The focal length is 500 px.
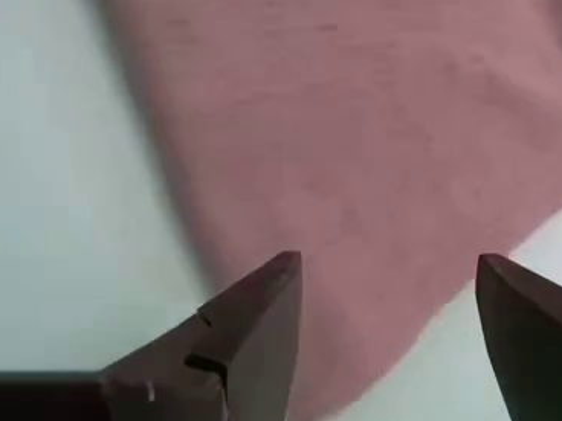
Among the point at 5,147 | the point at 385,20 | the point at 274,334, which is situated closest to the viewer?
the point at 274,334

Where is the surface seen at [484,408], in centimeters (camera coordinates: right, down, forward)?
(9.6, 9.3, 22.5)

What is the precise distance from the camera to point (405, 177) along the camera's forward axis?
0.221 m

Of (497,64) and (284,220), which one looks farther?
(497,64)

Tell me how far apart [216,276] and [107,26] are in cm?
9.5

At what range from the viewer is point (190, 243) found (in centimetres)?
17.5

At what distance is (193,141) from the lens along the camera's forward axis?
18.0cm

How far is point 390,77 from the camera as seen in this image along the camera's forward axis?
0.755ft

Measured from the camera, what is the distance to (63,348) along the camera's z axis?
15.6cm

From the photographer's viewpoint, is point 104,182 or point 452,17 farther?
point 452,17

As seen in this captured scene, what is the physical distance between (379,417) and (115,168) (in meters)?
0.139

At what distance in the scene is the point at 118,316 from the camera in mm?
164

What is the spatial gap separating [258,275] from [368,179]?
129 millimetres

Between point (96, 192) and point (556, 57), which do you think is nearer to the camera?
point (96, 192)

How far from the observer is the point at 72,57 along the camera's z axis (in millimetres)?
172

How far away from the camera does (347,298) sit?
0.192m

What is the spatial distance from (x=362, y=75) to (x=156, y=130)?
9.8cm

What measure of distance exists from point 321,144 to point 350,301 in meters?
0.065

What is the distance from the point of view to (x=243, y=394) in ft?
0.216

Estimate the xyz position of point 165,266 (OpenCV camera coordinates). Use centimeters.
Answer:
(-3.8, 1.9, 17.3)

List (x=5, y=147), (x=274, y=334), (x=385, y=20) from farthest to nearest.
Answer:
(x=385, y=20) → (x=5, y=147) → (x=274, y=334)

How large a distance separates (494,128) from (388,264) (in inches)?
4.44

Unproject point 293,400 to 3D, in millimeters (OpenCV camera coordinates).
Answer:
(5, 67, 177)
